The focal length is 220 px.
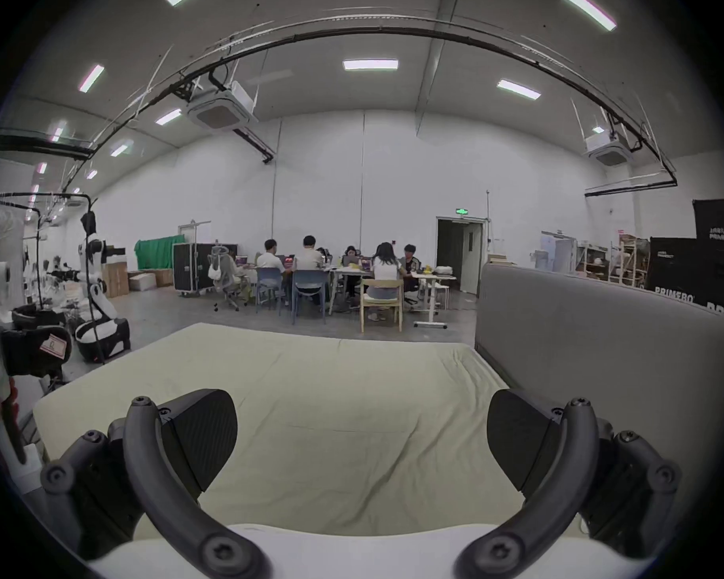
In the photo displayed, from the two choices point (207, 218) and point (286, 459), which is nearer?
point (286, 459)

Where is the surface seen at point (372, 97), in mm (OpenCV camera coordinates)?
(310, -5341, 4792)

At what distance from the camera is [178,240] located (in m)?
6.170

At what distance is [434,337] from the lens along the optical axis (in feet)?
9.168

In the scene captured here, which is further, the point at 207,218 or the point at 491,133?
the point at 207,218

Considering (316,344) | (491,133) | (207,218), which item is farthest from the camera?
(207,218)

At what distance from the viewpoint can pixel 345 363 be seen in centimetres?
106.8

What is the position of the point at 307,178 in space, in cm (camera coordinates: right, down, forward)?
(-153.2, -316.0, 578.7)

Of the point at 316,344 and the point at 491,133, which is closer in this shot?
the point at 316,344

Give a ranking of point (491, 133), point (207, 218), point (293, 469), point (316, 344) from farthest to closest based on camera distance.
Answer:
1. point (207, 218)
2. point (491, 133)
3. point (316, 344)
4. point (293, 469)

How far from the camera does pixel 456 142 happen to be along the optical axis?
5.350 m

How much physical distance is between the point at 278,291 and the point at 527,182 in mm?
7690

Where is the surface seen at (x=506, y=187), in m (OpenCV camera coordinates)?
(4.376, -3.078, 5.451)

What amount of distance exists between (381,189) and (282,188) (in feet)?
9.309

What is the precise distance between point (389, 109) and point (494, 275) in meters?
6.817

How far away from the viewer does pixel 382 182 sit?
5.706 metres

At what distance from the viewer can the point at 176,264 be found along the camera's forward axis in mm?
4227

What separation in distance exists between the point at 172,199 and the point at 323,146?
239.30 inches

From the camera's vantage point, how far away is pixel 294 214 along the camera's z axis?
5971 millimetres

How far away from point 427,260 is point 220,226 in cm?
643.9

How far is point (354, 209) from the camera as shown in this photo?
19.236 ft

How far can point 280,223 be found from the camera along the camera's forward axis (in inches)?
237.32

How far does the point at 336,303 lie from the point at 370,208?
9.653 feet
